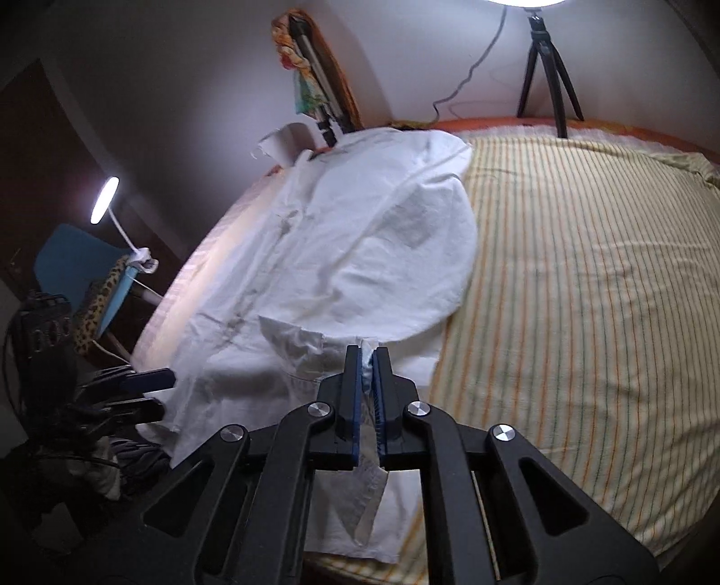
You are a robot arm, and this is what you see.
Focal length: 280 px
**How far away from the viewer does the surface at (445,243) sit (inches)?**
9.4 inches.

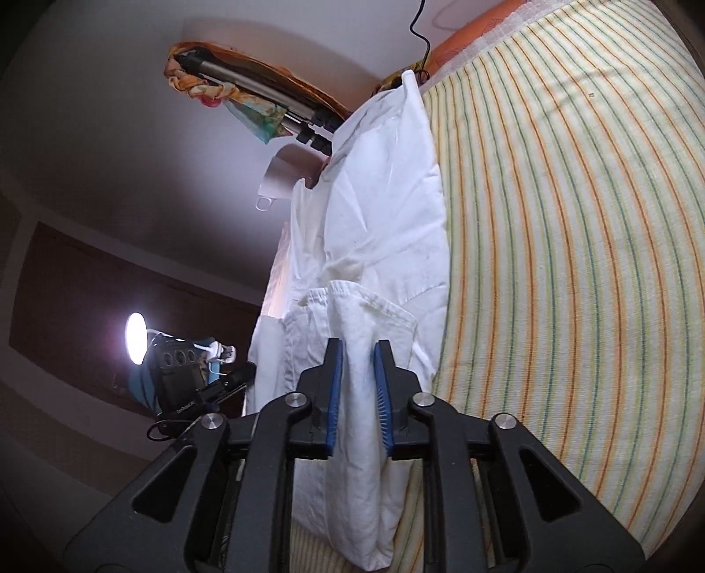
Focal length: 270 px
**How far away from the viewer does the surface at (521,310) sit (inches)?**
3.6 inches.

